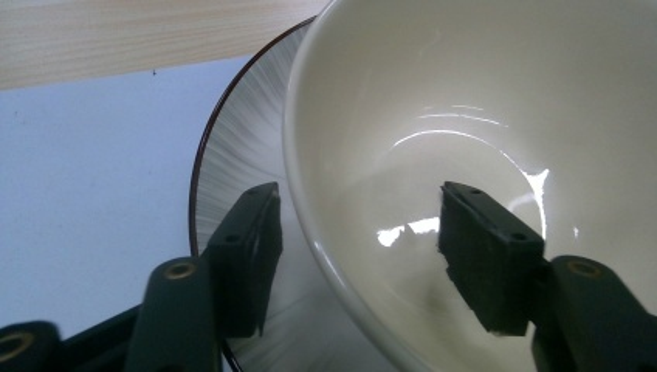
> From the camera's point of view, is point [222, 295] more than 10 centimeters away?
No
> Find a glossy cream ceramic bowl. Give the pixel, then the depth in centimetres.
[481, 99], 14.4 centimeters
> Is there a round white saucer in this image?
Yes
